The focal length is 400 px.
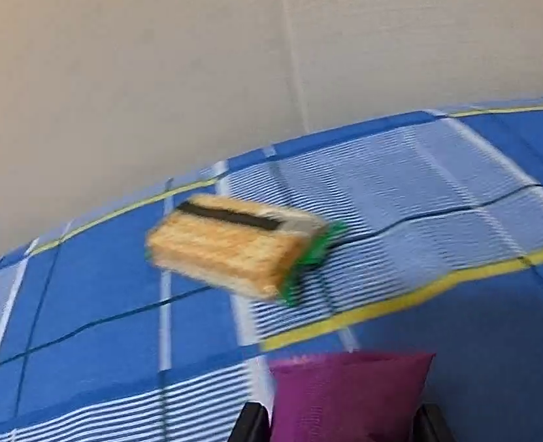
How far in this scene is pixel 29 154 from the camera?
304 millimetres

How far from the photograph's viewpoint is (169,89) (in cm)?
31.0

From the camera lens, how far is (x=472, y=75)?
13.56 inches

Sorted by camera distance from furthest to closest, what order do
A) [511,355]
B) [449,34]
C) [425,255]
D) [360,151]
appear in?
[449,34] → [360,151] → [425,255] → [511,355]

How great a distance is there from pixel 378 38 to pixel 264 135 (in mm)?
131

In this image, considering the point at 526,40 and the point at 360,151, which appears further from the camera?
the point at 526,40

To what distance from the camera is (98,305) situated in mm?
205

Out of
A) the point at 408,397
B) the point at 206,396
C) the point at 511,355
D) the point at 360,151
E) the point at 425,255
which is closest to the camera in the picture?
the point at 408,397

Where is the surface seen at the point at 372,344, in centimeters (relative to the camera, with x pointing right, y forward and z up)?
(3.7, 14.0, -4.6)

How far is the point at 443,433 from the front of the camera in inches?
3.04

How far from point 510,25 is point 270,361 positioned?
0.388 meters

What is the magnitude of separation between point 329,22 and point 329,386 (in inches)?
11.76

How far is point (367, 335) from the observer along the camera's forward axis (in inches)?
5.68

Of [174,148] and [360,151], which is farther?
[174,148]

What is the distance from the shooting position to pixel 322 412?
8.8 cm

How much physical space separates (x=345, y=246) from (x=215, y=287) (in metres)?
0.065

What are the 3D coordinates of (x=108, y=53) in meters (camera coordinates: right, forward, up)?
(-0.133, 0.282, 0.138)

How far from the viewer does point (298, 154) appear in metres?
0.281

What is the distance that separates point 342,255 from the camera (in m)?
0.185

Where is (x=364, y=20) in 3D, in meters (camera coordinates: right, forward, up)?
(0.070, 0.306, 0.175)

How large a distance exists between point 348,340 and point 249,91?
0.243m

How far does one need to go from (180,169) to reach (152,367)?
0.218 m

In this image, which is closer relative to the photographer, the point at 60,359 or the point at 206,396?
the point at 206,396
